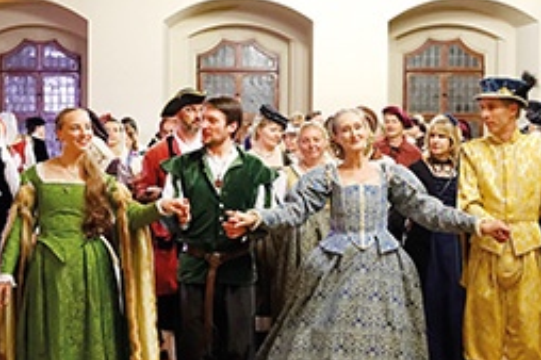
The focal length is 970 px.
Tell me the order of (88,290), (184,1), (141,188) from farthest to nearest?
1. (184,1)
2. (141,188)
3. (88,290)

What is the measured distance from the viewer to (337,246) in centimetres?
406

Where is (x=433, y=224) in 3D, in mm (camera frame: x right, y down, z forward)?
(697, 191, 4170)

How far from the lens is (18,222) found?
158 inches

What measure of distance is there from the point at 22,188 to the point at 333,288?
1353 mm

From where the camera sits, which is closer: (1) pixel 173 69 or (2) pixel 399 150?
(2) pixel 399 150

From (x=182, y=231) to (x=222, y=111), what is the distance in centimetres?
54

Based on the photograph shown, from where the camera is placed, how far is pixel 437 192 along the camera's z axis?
5.13 meters

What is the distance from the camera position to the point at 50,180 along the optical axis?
4016mm

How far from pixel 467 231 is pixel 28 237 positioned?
72.0 inches

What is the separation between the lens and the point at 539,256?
4190 mm

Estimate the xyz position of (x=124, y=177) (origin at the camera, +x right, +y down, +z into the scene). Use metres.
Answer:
(-0.96, -0.01, 6.37)

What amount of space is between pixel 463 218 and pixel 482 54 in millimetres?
9310

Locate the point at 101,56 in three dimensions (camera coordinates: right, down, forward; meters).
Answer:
(-2.07, -1.51, 11.86)

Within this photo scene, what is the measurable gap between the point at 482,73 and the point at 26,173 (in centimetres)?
987

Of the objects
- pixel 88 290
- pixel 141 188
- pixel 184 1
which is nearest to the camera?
pixel 88 290

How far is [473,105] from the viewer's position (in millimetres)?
13166

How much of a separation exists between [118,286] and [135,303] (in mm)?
118

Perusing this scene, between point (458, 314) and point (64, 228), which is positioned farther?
point (458, 314)

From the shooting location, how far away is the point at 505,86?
4303 mm

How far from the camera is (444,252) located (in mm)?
5090

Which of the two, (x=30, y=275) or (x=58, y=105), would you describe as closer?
(x=30, y=275)

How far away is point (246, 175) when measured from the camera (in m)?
4.10
